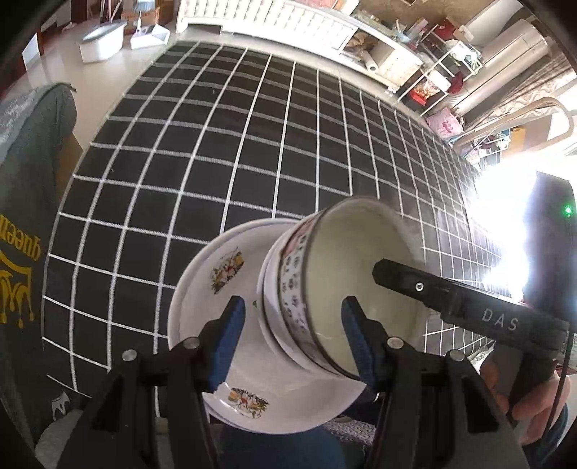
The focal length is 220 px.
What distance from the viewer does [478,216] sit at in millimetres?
415

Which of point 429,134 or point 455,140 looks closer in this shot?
point 429,134

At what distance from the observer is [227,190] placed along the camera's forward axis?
19.1 cm

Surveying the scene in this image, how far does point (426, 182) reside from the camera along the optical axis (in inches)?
13.07

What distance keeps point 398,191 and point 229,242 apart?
25.1 centimetres

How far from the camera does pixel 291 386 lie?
0.481ft

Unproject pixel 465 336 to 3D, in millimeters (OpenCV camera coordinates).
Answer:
(311, 170, 277)

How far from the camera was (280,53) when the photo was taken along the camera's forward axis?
102.8 cm

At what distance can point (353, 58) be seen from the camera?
46.13 inches

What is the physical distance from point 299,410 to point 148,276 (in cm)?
15.7

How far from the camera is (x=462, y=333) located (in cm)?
27.4

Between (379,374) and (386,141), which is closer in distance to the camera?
(379,374)

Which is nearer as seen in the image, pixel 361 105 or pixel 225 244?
pixel 225 244

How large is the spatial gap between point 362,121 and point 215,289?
12.92 inches

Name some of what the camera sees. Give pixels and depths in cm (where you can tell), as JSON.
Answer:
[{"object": "blown-out white glare", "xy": [505, 231]}, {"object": "bowl", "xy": [361, 281]}, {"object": "grid cloth", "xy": [252, 152], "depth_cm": 21.3}]

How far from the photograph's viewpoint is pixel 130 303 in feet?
0.44

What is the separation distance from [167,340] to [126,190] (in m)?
0.13

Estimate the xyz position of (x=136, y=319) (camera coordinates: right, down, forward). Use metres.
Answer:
(-0.120, 0.060, 0.133)
